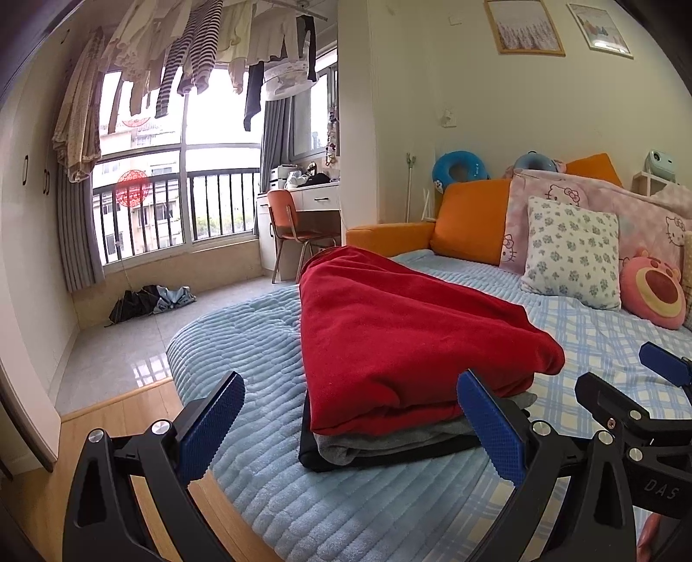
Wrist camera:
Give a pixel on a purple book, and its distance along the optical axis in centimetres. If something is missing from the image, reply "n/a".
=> n/a
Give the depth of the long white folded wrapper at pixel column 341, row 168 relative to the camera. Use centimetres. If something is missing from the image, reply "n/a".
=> n/a
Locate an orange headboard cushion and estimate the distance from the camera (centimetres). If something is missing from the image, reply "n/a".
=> column 472, row 224, 102.9 centimetres
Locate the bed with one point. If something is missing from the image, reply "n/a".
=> column 267, row 337
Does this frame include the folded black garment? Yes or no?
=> Yes
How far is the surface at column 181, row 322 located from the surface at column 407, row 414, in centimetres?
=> 175.5 centimetres
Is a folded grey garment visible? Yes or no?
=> Yes
